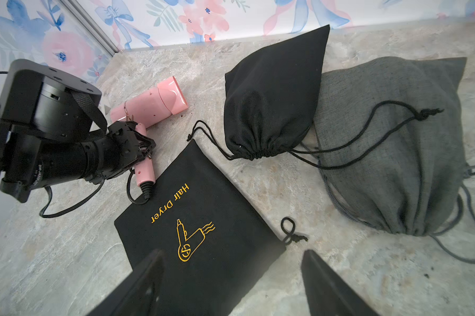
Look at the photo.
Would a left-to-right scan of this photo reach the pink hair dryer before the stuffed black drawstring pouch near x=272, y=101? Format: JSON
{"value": "yes"}
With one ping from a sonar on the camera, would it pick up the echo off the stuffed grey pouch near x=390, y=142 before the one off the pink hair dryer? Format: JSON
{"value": "yes"}
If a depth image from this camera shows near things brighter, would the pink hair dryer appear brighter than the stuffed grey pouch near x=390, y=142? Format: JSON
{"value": "no"}
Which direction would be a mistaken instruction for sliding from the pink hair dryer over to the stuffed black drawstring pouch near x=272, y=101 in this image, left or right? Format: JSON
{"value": "left"}
